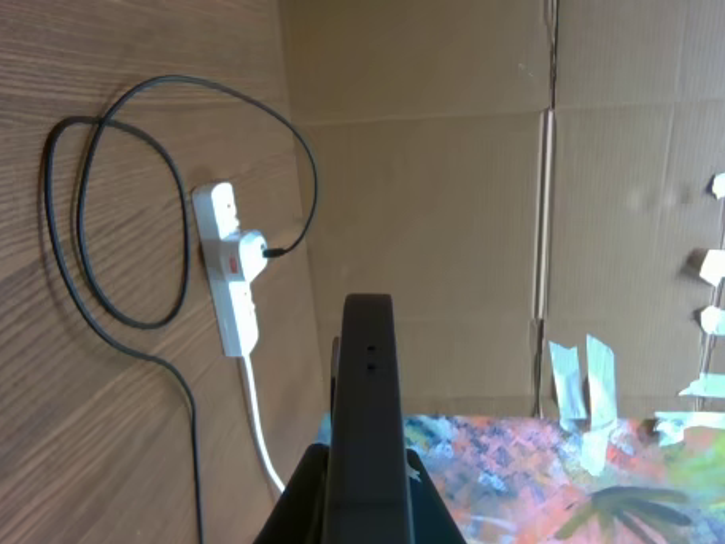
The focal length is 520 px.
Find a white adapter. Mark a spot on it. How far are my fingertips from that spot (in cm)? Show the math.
Where the fingertips would meet: pixel (365, 470), depth ≈ 9.5 cm
White adapter: pixel (232, 247), depth ≈ 56.3 cm
Ahead = object depth - fingertip depth = 56.3 - 9.5 = 46.8 cm
Right of the fingertips ≈ -14.9 cm
Down from the fingertips ≈ -7.7 cm
Straight-line distance = √(ahead² + right² + down²) = √(46.8² + (-14.9)² + (-7.7)²) = 49.7 cm
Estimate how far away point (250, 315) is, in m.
0.641
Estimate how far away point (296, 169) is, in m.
0.935
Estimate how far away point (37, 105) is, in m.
0.348
